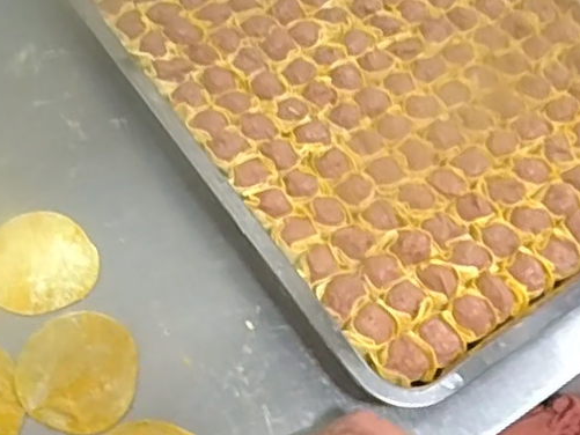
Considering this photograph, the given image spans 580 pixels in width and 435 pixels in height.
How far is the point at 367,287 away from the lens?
48.9 centimetres

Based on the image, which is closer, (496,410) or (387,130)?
(496,410)

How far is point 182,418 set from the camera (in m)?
0.46

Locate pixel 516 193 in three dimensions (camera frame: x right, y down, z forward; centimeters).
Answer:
(16.2, -1.6, 53.9)

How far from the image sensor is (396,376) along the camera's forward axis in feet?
1.52

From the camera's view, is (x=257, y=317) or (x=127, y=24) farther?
(x=127, y=24)

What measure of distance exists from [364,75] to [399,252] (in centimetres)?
16.1

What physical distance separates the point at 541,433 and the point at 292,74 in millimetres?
918

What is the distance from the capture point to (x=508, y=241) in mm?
522

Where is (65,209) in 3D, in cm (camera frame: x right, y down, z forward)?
(-17.1, -0.6, 53.1)

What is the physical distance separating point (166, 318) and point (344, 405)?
0.446 feet

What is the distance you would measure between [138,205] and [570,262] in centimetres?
31.1

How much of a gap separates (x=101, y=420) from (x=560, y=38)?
0.47 m

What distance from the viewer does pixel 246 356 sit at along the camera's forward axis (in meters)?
0.49

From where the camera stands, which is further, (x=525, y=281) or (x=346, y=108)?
(x=346, y=108)

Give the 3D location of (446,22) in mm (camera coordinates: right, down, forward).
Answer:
(128, -161, 619)

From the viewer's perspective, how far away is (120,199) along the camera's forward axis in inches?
21.32

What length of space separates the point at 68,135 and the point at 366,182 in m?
0.24

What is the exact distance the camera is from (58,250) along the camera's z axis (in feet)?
1.69

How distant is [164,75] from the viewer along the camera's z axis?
1.853 feet

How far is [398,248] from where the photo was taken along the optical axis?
0.51 metres
